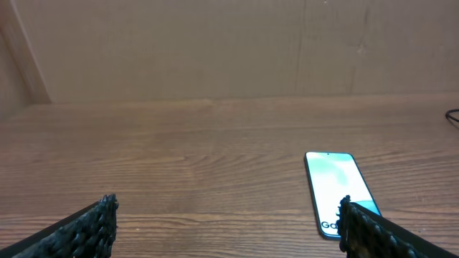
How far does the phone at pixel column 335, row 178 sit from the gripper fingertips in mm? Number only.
289
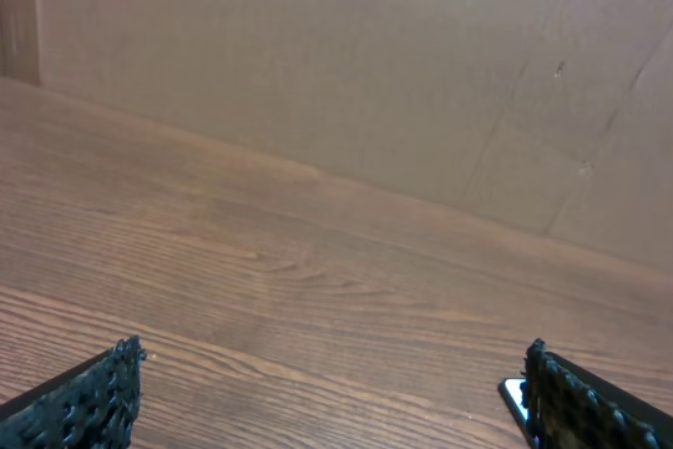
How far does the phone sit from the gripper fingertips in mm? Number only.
295
